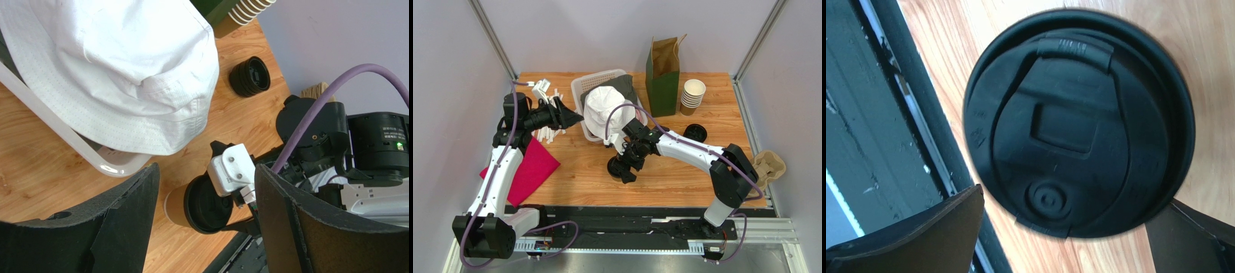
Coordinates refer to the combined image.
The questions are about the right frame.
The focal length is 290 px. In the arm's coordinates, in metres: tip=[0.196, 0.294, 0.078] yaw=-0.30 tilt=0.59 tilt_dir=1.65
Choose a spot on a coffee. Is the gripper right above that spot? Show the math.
Coffee: pixel (1076, 128)
Going straight down, the gripper lands at: (1061, 194)
Offset right in the picture ≈ 0.015 m
Offset up in the picture ≈ 0.042 m
Picture right, in the arm's axes = (cos(yaw), sin(yaw)) = (cos(-0.30), sin(-0.30)) = (0.955, -0.296)
Picture up, in the arm's axes = (-sin(yaw), cos(yaw)) = (0.296, 0.955)
Move = offset right · picture right + offset up · picture up = 0.015 · (0.955, -0.296) + 0.042 · (0.296, 0.955) = (0.027, 0.036) m
Goal = tip + move = (0.196, 0.294) + (0.027, 0.036) = (0.223, 0.330) m
Length of the move = √(0.027² + 0.036²) = 0.045 m
Lined up (within 0.02 m)? 0.045 ≥ 0.02, so no
